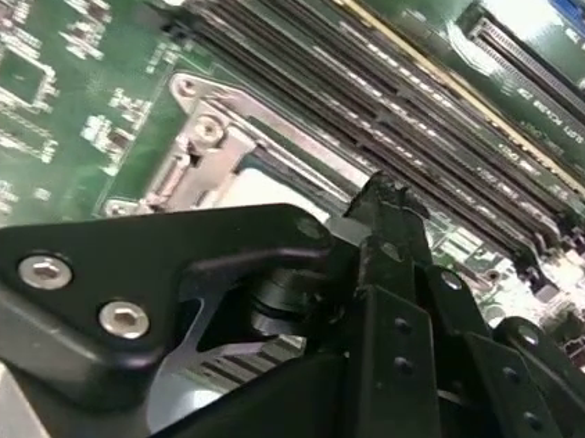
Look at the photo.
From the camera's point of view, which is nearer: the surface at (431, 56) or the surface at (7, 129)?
the surface at (431, 56)
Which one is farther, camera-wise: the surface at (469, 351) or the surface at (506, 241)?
the surface at (506, 241)
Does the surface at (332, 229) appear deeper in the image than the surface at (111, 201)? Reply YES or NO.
NO
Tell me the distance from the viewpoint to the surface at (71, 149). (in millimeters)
196 mm
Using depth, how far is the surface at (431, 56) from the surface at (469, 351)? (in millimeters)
100 mm
